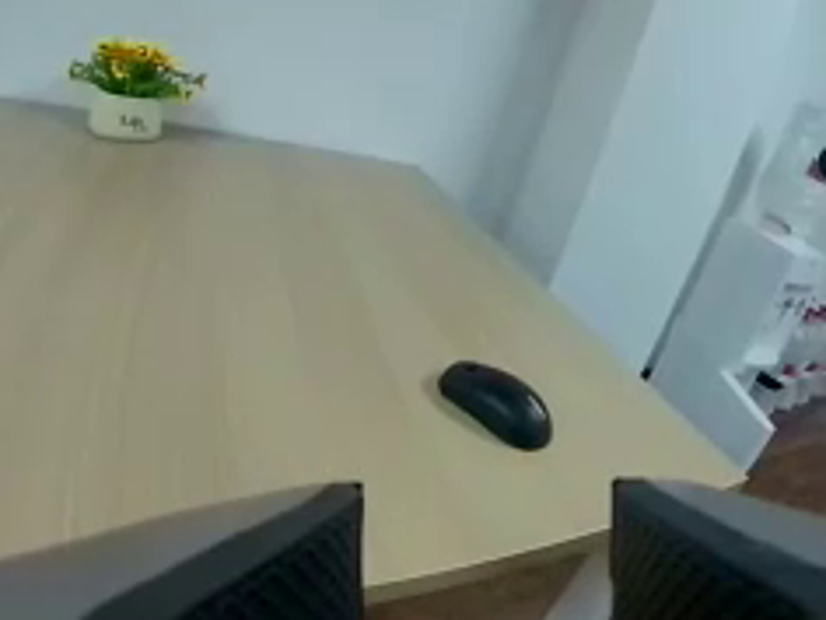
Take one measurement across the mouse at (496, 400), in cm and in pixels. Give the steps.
True span ≈ 11.3 cm
Opposite edges: (448, 367), (551, 439)
Apparent span = √((551 − 448)² + (439 − 367)²) = 126 px
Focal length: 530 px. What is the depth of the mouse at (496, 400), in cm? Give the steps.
Depth = focal length × true span / apparent span = 530 × 11.3 / 126 = 47.5 cm
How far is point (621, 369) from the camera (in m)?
0.639
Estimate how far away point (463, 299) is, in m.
0.687
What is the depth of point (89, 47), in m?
0.849
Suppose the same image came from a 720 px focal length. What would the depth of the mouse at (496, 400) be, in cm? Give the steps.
Depth = focal length × true span / apparent span = 720 × 11.3 / 126 = 64.6 cm
